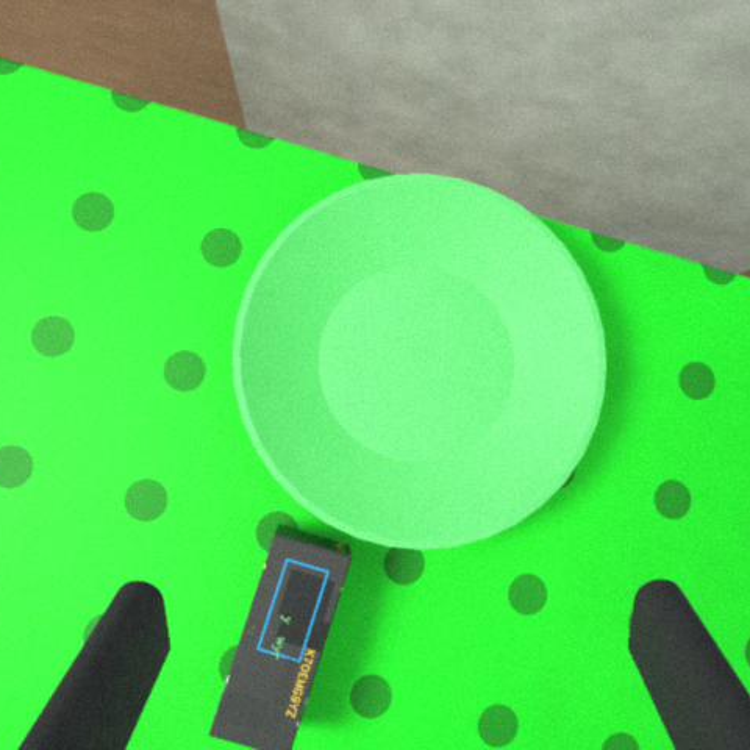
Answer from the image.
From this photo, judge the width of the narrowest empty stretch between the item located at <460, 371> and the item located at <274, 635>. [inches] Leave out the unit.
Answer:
0.3
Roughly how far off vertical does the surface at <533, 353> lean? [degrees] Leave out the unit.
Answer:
64
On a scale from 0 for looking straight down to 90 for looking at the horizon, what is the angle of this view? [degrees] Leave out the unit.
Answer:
7
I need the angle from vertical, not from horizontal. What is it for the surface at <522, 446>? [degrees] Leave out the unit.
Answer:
56
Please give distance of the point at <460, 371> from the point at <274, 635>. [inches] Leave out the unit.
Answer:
5.4
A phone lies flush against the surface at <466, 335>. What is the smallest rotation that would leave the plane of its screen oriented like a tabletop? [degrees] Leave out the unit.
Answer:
0
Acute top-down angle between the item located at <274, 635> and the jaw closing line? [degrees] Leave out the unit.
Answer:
72
